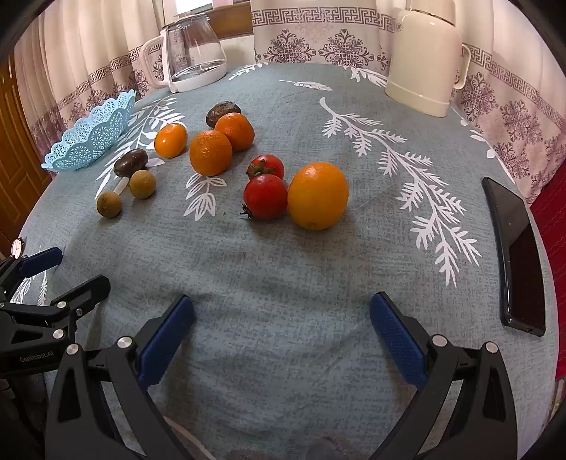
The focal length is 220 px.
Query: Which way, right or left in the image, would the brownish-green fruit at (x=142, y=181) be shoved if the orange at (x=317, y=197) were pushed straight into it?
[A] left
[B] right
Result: [A] left
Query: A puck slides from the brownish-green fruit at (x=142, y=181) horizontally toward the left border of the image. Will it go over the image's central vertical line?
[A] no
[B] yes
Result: [A] no
